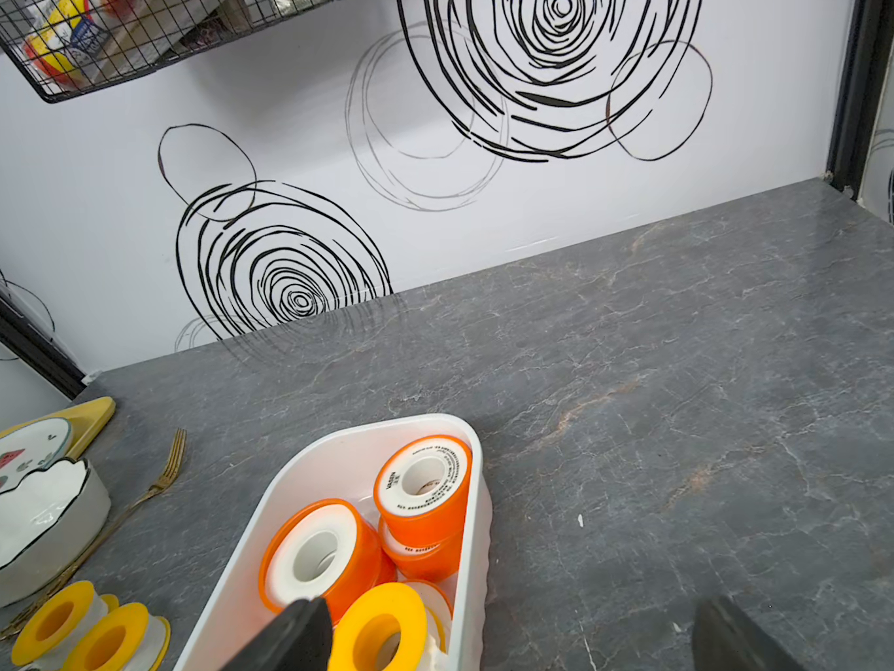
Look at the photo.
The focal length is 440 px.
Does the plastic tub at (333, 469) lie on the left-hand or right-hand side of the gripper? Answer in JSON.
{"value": "left"}

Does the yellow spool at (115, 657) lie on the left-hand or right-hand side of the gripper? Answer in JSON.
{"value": "left"}

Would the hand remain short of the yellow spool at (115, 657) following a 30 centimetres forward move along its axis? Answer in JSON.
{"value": false}

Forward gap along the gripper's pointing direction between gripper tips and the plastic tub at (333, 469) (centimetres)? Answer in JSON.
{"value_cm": 21.3}

